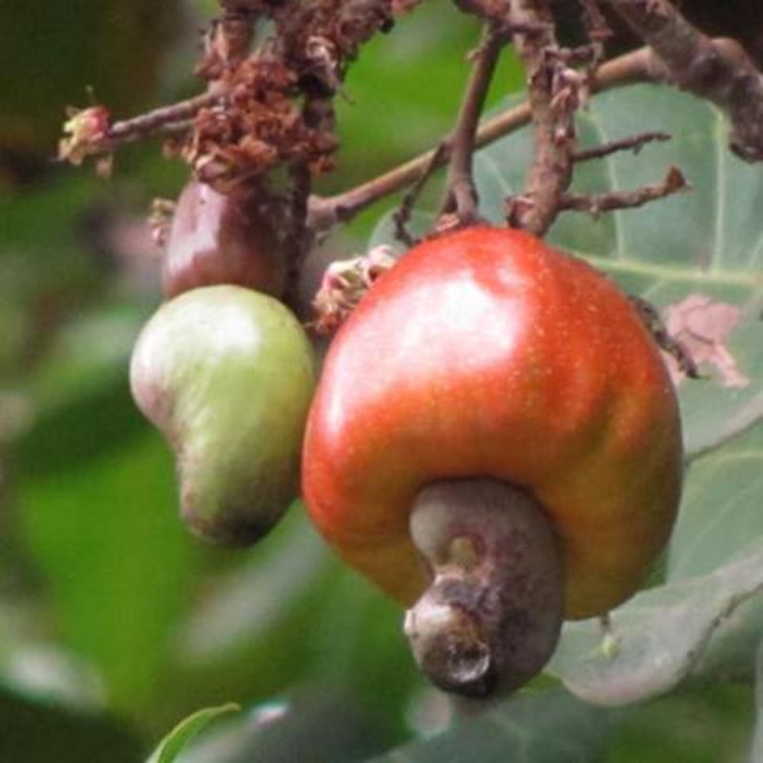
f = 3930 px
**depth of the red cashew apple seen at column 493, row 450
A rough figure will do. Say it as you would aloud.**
Fifty-four centimetres

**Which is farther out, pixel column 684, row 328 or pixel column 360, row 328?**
Pixel column 684, row 328

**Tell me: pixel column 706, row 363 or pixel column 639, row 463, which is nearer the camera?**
Pixel column 639, row 463

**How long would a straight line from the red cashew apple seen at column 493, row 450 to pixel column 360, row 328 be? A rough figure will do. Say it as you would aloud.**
Three centimetres

